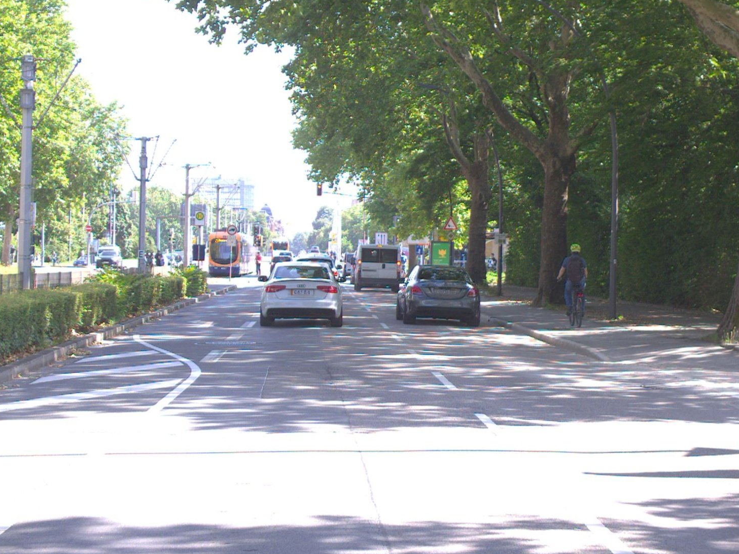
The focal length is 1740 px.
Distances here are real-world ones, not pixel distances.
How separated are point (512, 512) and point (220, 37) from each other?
70.6 ft

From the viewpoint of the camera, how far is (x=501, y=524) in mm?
10105

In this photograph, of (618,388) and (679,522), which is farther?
(618,388)

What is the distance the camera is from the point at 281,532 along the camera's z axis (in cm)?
968

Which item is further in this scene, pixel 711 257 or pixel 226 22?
pixel 711 257

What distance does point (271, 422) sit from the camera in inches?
637

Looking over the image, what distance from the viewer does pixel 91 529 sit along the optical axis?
9681mm

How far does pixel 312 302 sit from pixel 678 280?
18790mm

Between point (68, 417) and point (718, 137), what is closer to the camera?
point (68, 417)

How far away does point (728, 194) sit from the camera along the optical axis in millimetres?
47071

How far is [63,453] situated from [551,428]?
16.1 feet

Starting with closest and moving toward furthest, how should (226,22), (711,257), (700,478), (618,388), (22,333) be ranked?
(700,478) < (618,388) < (22,333) < (226,22) < (711,257)

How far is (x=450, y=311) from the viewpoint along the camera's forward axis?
4011cm

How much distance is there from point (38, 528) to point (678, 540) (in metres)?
3.61

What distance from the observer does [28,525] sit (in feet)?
32.2

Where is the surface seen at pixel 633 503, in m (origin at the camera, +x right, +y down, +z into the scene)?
(1.72, 1.46, 11.34)

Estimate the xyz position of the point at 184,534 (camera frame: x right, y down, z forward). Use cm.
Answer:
(-102, 141, 954)

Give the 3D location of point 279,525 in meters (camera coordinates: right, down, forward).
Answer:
(-0.51, 1.41, 9.89)

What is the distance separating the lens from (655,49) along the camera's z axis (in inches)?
1833

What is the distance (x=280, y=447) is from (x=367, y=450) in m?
0.70

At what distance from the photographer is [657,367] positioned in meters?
26.1

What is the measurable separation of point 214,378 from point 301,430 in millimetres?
6511

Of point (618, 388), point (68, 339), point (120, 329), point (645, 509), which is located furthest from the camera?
point (120, 329)
